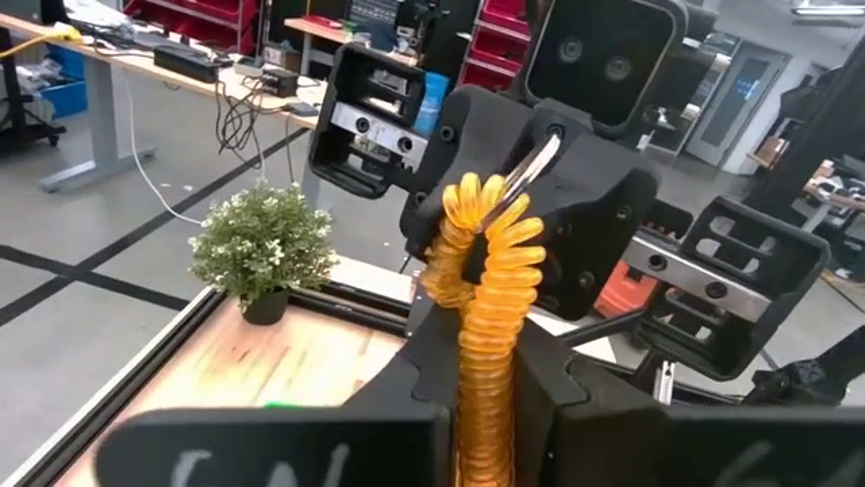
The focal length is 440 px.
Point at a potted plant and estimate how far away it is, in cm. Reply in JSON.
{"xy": [262, 254], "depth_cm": 59.0}
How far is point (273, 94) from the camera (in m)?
1.96
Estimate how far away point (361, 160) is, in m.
0.19
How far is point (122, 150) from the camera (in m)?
2.56
